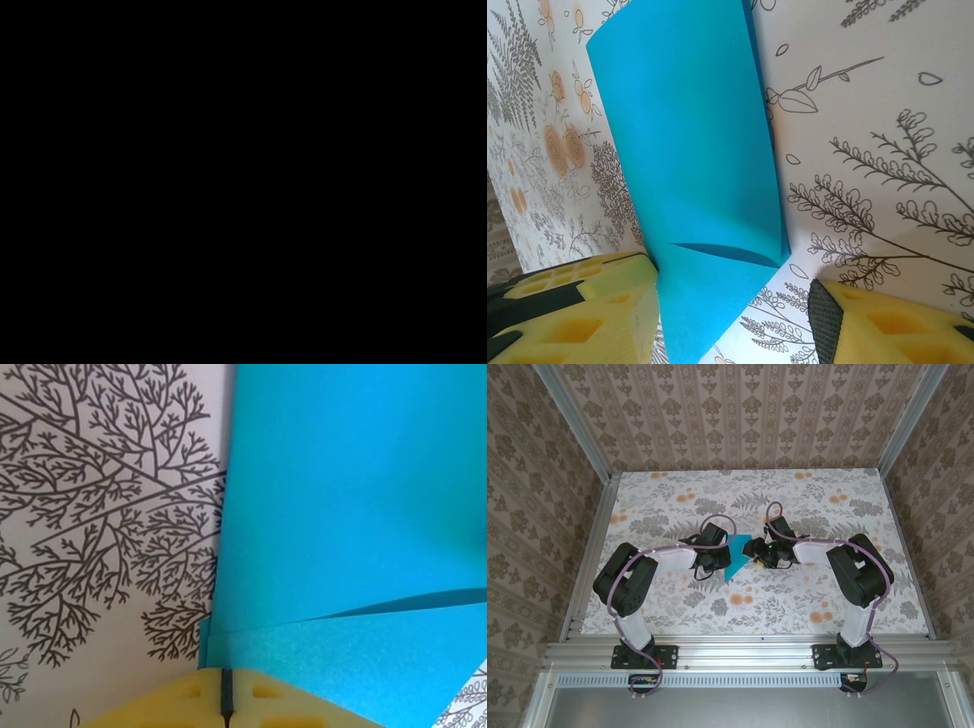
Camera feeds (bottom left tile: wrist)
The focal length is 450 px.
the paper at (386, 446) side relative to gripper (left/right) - Right.
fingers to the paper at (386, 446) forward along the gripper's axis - 3.0 centimeters.
